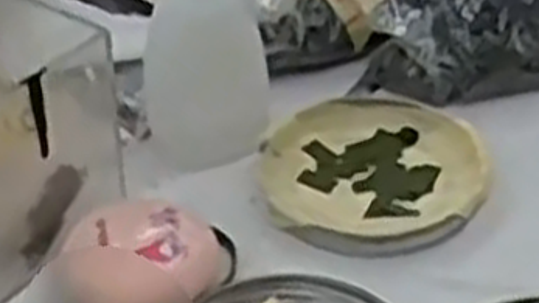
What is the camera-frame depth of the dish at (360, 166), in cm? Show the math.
Edges: (257, 175), (490, 175)
Real span parallel to the image plane ≈ 8.4 cm
Span in pixels = 490 − 257 = 233 px
Focal length ≈ 1250 px
Distance from the camera = focal length × real span ÷ span in pixels = 1250 × 8.4 ÷ 233 = 45.1 cm
